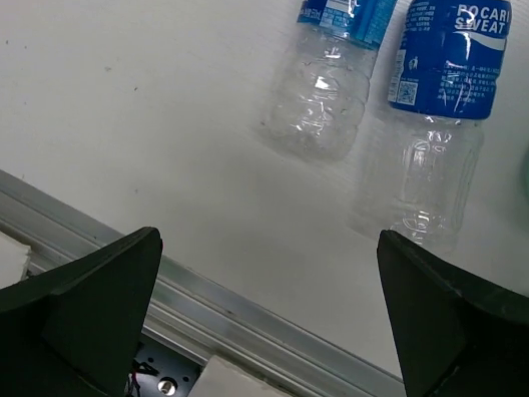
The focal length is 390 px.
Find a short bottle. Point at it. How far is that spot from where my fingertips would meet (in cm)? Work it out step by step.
Where the fingertips would meet: at (266, 237), depth ≈ 14.9 cm
Short bottle: at (450, 56), depth ≈ 22.8 cm
Ahead = object depth - fingertip depth = 22.8 - 14.9 = 7.9 cm
Right of the fingertips ≈ 10.4 cm
Down from the fingertips ≈ -9.6 cm
Distance = √(ahead² + right² + down²) = √(7.9² + 10.4² + (-9.6)²) = 16.2 cm
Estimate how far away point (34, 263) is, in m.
0.400
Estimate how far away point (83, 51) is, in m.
0.322
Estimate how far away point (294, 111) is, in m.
0.309
